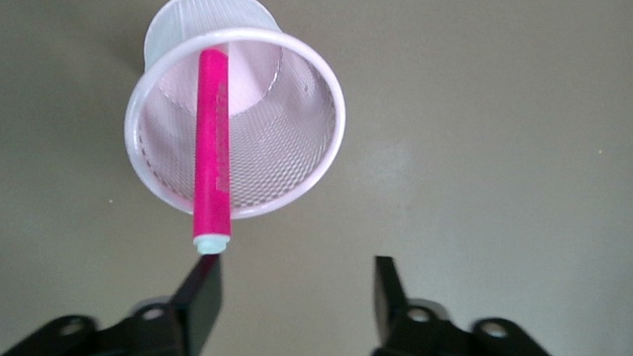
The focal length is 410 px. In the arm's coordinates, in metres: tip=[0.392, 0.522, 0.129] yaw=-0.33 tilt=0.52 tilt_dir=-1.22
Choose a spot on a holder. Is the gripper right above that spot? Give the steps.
Holder: at (293, 159)
Where the gripper would land: (275, 212)
Offset right in the picture ≈ 0.017 m
Offset up in the picture ≈ 0.015 m
Picture right, in the arm's axes = (cos(yaw), sin(yaw)) = (cos(-0.33), sin(-0.33)) = (0.946, -0.324)
Picture up, in the arm's axes = (-sin(yaw), cos(yaw)) = (0.324, 0.946)
Move = offset right · picture right + offset up · picture up = 0.017 · (0.946, -0.324) + 0.015 · (0.324, 0.946) = (0.021, 0.009) m
Goal = tip + move = (0.392, 0.522) + (0.021, 0.009) = (0.413, 0.531) m
Length of the move = √(0.021² + 0.009²) = 0.023 m
Lined up (within 0.02 m)? 0.023 ≥ 0.02, so no
